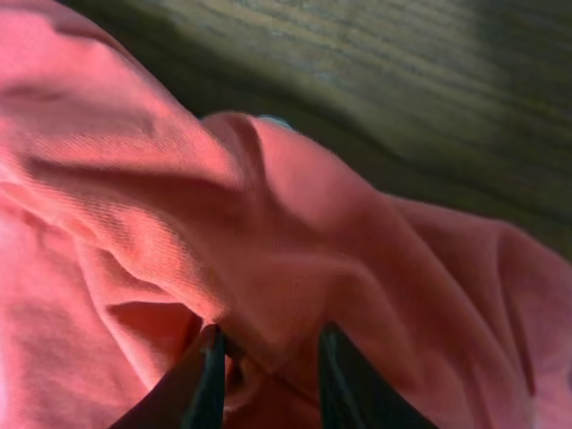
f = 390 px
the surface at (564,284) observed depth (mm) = 149
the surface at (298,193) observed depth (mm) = 132
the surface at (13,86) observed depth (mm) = 133
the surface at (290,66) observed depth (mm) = 161
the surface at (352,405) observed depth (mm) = 61
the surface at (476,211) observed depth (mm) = 159
